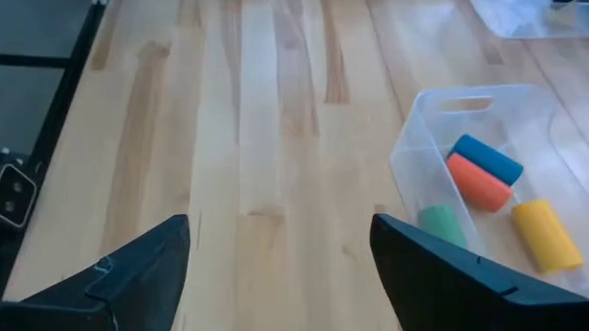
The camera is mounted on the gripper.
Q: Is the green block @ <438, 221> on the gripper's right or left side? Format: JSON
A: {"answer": "right"}
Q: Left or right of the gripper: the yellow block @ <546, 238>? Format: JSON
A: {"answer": "right"}
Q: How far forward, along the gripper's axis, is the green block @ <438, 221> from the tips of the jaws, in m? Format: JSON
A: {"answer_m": 0.17}
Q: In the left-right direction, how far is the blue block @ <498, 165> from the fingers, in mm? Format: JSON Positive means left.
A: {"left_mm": -221}
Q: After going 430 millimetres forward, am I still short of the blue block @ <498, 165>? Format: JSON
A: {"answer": false}
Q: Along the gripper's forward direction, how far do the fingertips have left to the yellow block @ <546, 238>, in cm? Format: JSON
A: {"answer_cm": 16}
